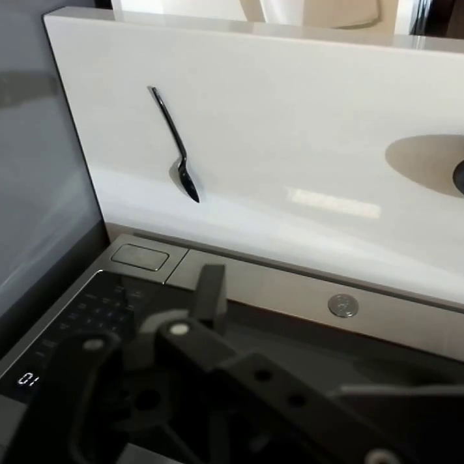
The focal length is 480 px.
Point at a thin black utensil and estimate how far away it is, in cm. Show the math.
Location: (185, 179)
Endpoints: (156, 87), (195, 201)
Apparent size = √((195 − 156)² + (201 − 87)²) = 120 px
True size ≈ 13.1 cm
Distance = focal length × true size ÷ apparent size = 480 × 13.1 ÷ 120 = 52.4 cm
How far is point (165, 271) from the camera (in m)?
0.577
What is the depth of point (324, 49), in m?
0.408
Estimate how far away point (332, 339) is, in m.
0.505
